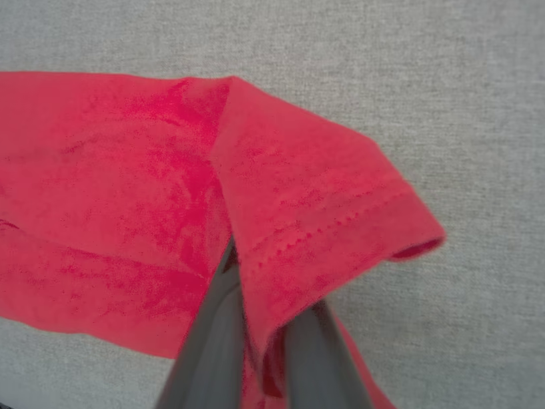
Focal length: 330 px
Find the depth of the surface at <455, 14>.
~5.4 inches
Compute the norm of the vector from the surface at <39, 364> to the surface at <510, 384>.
~10.3 inches
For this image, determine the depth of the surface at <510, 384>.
~5.5 inches
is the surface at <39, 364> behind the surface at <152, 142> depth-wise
Yes
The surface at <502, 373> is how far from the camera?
~5.5 inches
